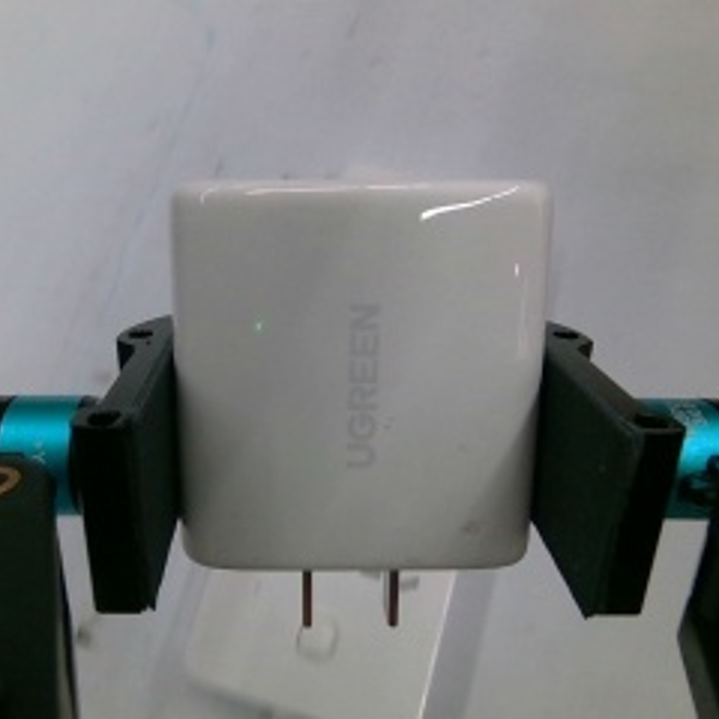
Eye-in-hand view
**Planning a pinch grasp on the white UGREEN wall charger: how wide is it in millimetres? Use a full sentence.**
Edge to edge, the white UGREEN wall charger spans 49 millimetres.

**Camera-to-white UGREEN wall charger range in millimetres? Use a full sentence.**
The distance between the lens and the white UGREEN wall charger is 85 millimetres.

